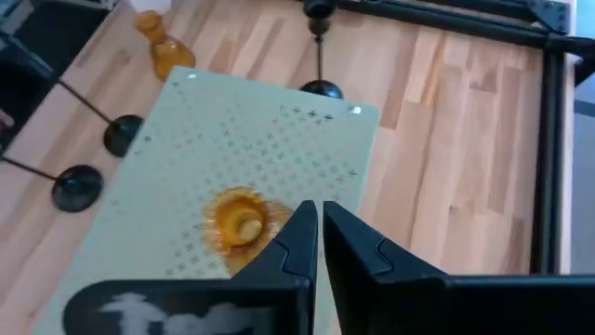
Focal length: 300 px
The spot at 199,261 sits 244 mm from the camera.
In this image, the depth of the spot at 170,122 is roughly 293 mm.
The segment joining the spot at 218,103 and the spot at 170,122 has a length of 50 mm.
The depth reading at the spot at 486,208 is 378 mm.
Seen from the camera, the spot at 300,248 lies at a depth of 70 mm.
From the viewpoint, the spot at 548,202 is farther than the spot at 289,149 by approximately 86 mm.
